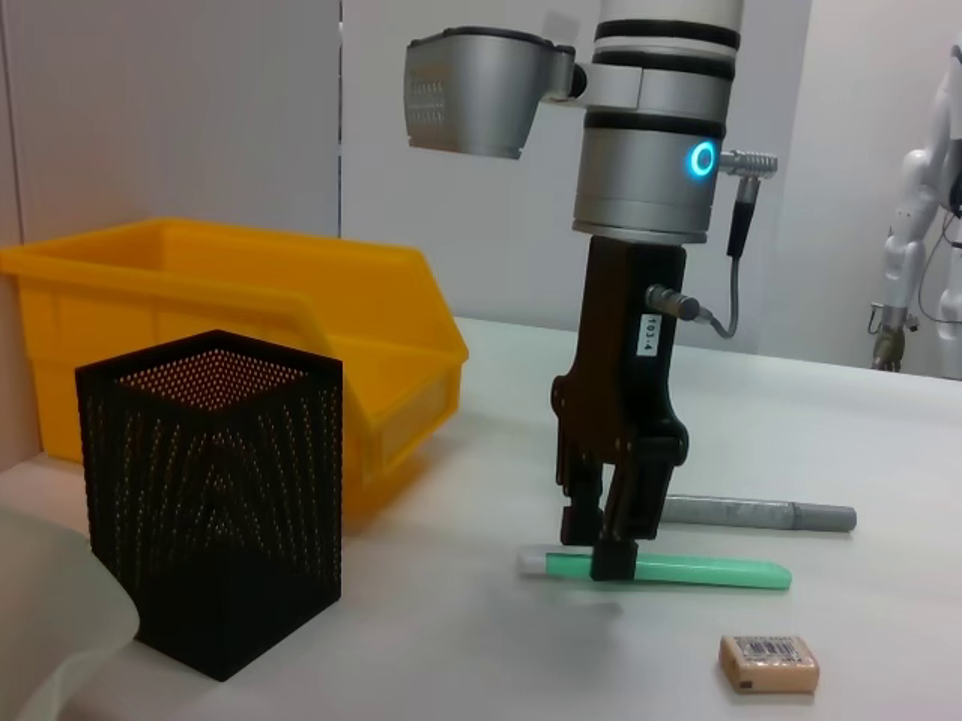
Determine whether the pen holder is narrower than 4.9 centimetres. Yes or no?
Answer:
No
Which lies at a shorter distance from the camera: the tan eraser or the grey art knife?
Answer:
The tan eraser
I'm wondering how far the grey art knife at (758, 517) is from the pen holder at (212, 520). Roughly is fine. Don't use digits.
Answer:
Twenty-nine centimetres
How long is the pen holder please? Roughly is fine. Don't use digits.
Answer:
Fourteen centimetres
